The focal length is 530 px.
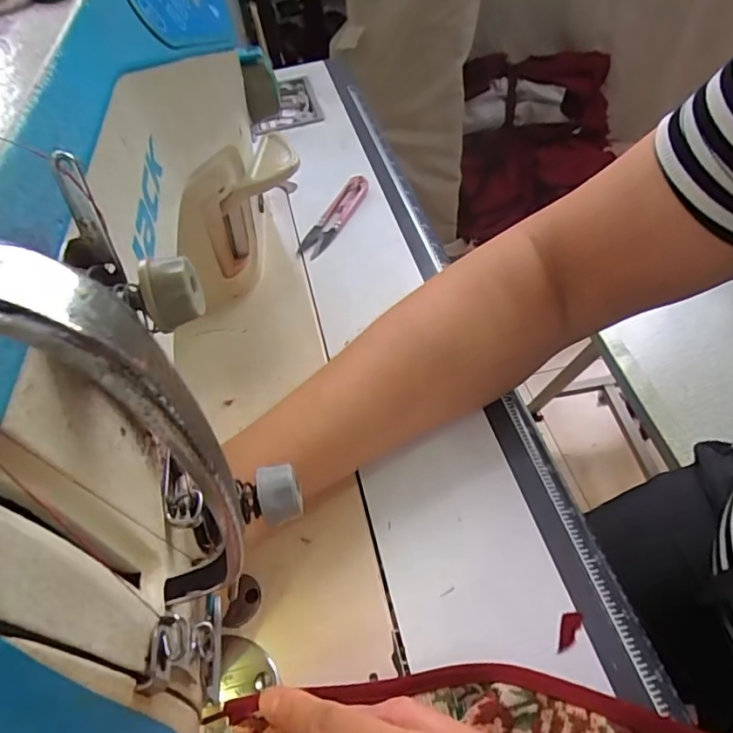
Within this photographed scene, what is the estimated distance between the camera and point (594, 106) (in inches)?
55.76

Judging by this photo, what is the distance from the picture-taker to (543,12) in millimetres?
1235

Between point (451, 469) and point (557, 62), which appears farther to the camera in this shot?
point (557, 62)

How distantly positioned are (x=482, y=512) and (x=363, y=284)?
0.636 ft

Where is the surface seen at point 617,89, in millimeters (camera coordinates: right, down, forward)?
(679, -750, 1423)

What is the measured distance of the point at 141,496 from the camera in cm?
12.0

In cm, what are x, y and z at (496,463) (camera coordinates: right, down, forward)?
(7.2, 5.4, 29.0)

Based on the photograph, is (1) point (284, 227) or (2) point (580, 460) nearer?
(1) point (284, 227)

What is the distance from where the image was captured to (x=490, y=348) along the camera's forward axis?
0.275 metres

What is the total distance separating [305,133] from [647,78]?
4.504 ft

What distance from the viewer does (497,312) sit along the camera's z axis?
0.270 m

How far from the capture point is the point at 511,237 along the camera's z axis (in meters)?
0.295

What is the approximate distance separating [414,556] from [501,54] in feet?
4.346

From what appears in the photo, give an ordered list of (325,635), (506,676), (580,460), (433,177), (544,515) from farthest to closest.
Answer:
(433,177)
(580,460)
(544,515)
(325,635)
(506,676)

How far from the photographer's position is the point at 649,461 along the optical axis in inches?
40.70

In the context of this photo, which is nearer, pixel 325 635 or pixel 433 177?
pixel 325 635

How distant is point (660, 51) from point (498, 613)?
1713 millimetres

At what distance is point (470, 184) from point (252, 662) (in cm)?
127.2

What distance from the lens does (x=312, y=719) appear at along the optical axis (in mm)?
198

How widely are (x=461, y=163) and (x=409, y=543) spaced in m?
1.165

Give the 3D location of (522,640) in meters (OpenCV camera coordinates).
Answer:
(0.070, 0.123, 0.236)

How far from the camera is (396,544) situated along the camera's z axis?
0.271 meters

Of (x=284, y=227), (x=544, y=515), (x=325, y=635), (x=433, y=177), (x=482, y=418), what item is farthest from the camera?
(x=433, y=177)
